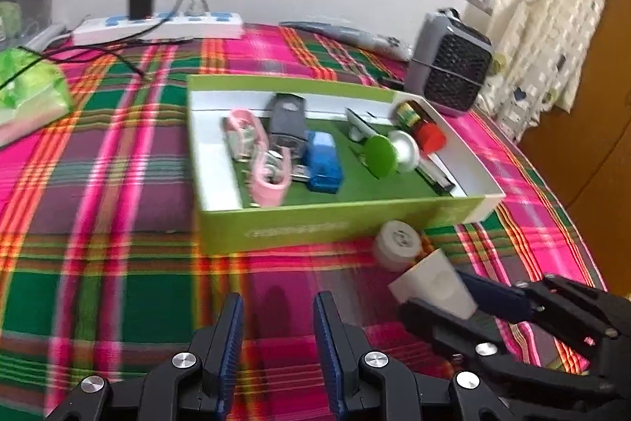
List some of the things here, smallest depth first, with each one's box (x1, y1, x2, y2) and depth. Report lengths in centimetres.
- green cardboard box: [188, 75, 505, 255]; 14.3 cm
- white round cap: [373, 221, 422, 272]; 16.9 cm
- pink clip: [250, 147, 292, 207]; 17.8 cm
- blue plastic sharpener: [303, 131, 343, 194]; 20.3 cm
- pink clip: [224, 109, 268, 161]; 21.0 cm
- green round cap: [363, 135, 398, 179]; 21.7 cm
- white round cap: [389, 130, 421, 172]; 22.0 cm
- gray fan heater: [405, 9, 493, 117]; 29.6 cm
- white power strip: [73, 12, 243, 46]; 36.2 cm

